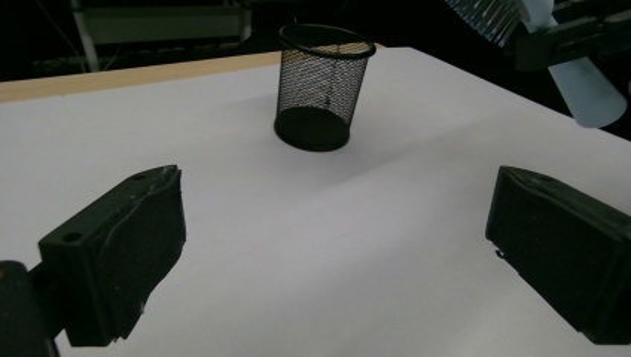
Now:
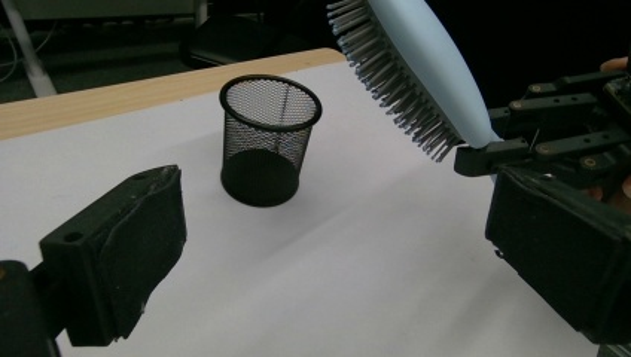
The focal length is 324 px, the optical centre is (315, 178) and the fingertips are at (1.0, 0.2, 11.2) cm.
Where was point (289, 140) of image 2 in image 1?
[345, 73]
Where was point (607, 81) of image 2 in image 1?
out of view
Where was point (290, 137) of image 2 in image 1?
[347, 68]
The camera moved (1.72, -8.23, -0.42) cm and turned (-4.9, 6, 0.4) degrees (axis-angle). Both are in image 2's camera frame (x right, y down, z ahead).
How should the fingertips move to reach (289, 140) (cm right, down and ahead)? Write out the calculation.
In image 1: (345, 73)
Lens distortion: small
Without the rotation = (345, 73) rotated by (4.9, -6, -0.4) degrees = (311, 42)
Parallax in y = 42 - 140 = -98 px
Pixels from centre = 42 - 178 = -136 px
Depth = (focal length × move down - pixels from centre × move ahead) / parallax = (324 × (-8.23) - (-136) × (-0.42)) / (-98) = (-2666.52 - 57.12) / (-98) = -2723.64 / (-98) = 27.8 cm
Right of the camera = (x - centre x) × depth / focal length = (289 - 315) × 27.8 / 324 = -2.2 cm
Down from the camera = (y - centre y) × depth / focal length = (140 - 178) × 27.8 / 324 = -3.3 cm
Offset = (right, down, depth) - fingertips = (-2.2, -3.3, 27.8) - (1.0, 0.2, 11.2) = (-3.2, -3.5, 16.6) cm
Between the fingers? no
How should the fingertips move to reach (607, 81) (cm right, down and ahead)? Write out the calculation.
In image 1: out of view, so can't triangulate
Estimated depth ≈ 21.0 cm
Right of the camera ≈ 19.2 cm
Down from the camera ≈ -6.4 cm
Offset = (right, down, depth) - fingertips = (19.2, -6.4, 21.0) - (1.0, 0.2, 11.2) = (18.2, -6.6, 9.8) cm
Between the fingers? no
